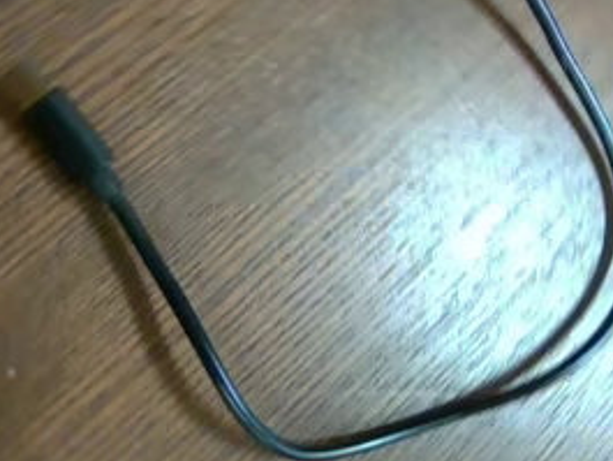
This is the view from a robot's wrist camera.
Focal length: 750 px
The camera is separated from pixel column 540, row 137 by 187 mm.
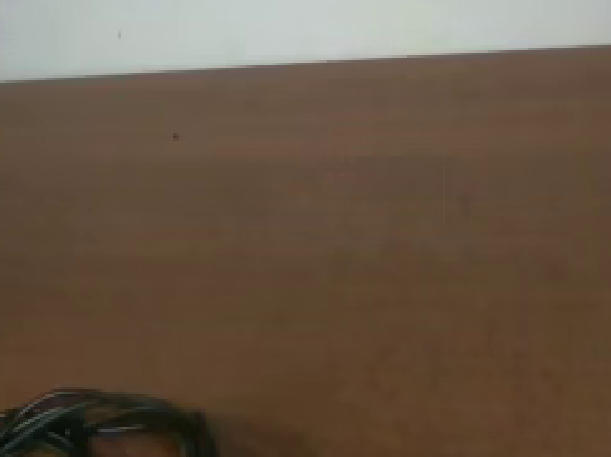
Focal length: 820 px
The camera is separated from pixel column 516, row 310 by 368 mm.
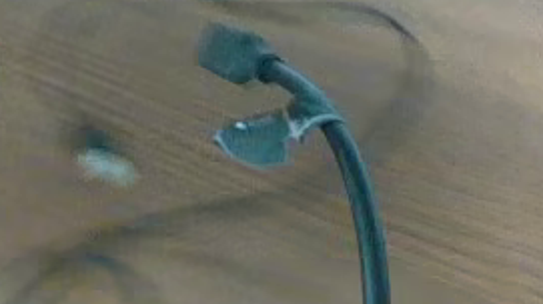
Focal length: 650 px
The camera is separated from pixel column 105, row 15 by 462 mm.
